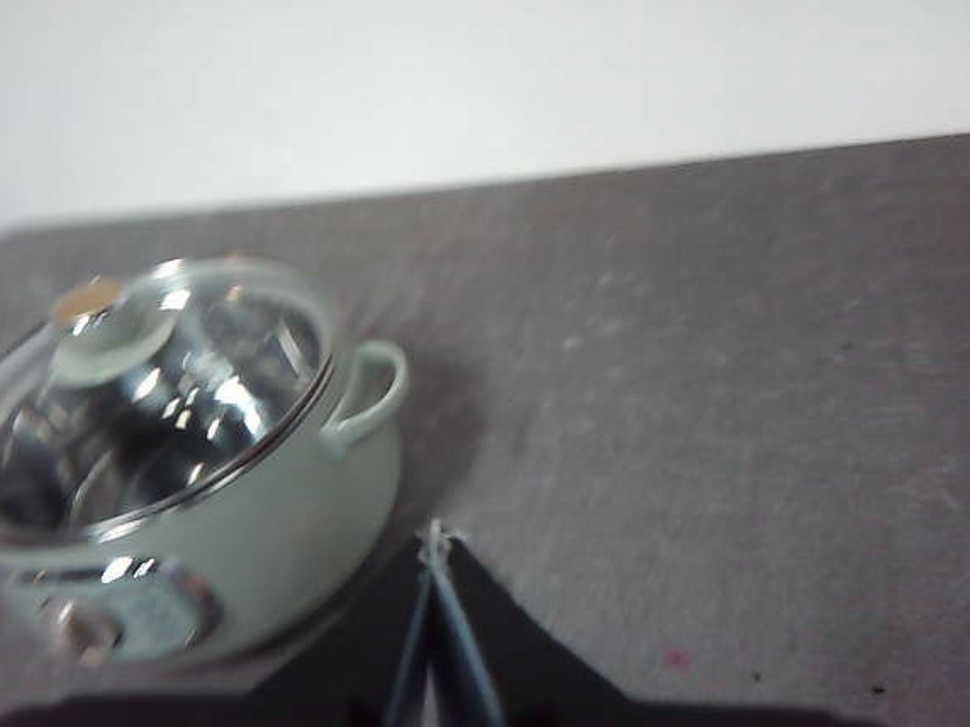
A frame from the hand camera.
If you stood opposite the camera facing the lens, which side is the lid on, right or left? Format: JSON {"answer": "right"}
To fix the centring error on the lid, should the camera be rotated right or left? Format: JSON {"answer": "left"}
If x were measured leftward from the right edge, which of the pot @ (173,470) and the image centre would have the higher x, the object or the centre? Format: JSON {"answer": "the object"}
